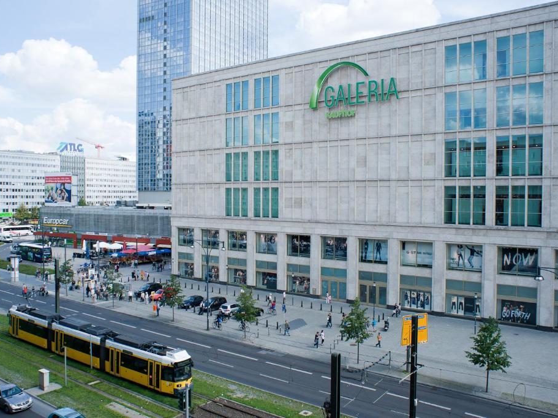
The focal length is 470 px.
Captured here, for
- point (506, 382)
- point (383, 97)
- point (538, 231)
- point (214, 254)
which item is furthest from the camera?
point (214, 254)

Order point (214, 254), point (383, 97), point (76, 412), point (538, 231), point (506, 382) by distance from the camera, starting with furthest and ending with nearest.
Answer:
point (214, 254) → point (383, 97) → point (538, 231) → point (506, 382) → point (76, 412)

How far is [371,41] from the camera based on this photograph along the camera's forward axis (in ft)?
191

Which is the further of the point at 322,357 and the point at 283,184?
the point at 283,184

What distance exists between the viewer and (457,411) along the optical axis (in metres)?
29.2

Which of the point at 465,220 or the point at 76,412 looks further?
the point at 465,220

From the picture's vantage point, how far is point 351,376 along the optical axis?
35513 millimetres

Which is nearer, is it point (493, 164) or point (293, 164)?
point (493, 164)

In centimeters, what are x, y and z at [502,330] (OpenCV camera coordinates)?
(2253, 1223, 4815)

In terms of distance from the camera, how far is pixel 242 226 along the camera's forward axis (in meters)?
69.3

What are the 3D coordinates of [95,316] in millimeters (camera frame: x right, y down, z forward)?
(-20426, 11909, 51790)

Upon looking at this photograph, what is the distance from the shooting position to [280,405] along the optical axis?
2858 centimetres

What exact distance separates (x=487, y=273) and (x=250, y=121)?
123 feet

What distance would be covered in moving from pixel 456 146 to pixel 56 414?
152 feet

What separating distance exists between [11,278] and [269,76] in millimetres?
51909

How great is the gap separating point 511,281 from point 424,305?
31.4ft

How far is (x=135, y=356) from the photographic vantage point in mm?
31459

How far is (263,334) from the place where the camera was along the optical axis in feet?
152

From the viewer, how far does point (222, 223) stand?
71536 millimetres

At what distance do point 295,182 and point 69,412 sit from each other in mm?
44415

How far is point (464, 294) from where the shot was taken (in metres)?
52.4

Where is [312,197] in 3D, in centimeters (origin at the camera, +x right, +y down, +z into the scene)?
(442, -156, 6327)

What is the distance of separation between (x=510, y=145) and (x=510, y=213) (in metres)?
7.12
